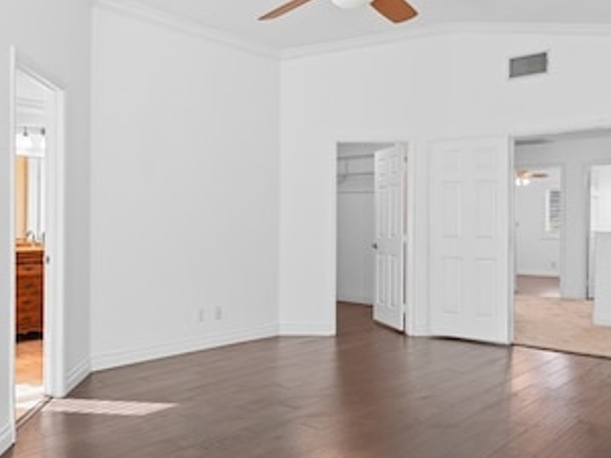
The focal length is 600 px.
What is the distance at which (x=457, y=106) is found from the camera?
644 centimetres

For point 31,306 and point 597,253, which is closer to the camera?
point 31,306

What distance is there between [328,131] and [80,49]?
116 inches

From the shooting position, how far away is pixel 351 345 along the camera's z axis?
6.10 meters

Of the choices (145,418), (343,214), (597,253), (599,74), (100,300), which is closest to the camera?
(145,418)

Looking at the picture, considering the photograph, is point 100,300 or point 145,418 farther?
point 100,300

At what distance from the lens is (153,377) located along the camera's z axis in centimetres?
464

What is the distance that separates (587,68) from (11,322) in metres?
5.36

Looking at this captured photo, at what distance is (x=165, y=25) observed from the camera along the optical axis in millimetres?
5400

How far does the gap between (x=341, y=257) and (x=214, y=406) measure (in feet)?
19.0

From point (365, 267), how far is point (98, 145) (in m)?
5.34

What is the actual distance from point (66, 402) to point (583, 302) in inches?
333

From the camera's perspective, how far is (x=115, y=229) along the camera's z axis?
4938mm

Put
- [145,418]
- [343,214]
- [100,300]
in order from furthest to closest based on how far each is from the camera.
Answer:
[343,214]
[100,300]
[145,418]

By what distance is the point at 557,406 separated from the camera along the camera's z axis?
13.7 ft

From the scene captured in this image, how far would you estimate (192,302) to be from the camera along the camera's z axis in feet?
18.4

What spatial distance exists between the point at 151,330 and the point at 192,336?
1.59 feet

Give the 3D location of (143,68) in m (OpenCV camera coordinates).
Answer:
(-1.46, -1.44, 5.24)

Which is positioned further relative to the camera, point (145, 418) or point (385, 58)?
point (385, 58)

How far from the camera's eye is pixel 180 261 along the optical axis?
18.1ft

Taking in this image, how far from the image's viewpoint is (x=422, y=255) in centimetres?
659

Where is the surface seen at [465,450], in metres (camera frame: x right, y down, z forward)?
(0.84, 1.19, 3.28)

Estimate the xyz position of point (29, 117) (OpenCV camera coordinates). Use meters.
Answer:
(-2.87, -1.16, 5.95)
